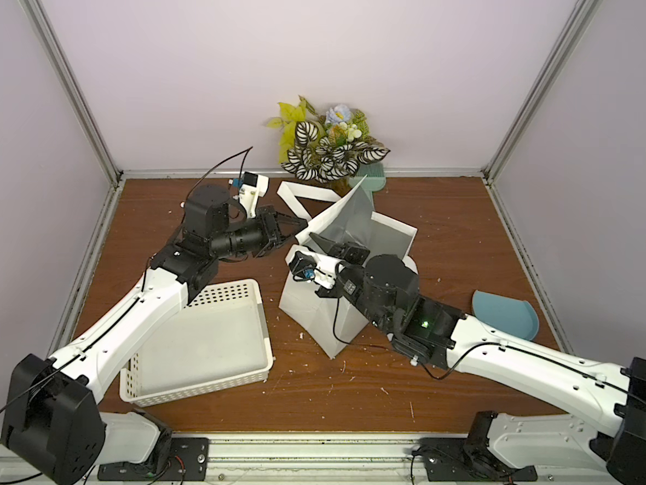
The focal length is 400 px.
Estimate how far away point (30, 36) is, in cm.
88.9
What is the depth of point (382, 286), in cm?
52.0
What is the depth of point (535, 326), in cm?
90.5
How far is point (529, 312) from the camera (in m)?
0.93
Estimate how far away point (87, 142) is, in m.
1.13
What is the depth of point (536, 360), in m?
0.47
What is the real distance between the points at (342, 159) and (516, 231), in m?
0.60
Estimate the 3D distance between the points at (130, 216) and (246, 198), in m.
0.58
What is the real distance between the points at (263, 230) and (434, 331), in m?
0.29
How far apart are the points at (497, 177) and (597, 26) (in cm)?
48.4
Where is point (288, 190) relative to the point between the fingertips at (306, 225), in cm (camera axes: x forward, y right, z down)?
3.6, -3.3, -6.6
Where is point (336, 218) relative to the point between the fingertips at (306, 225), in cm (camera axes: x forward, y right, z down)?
5.9, 6.3, -1.2
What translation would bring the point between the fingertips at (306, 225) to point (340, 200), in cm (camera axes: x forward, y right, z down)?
4.6, 6.9, -4.7
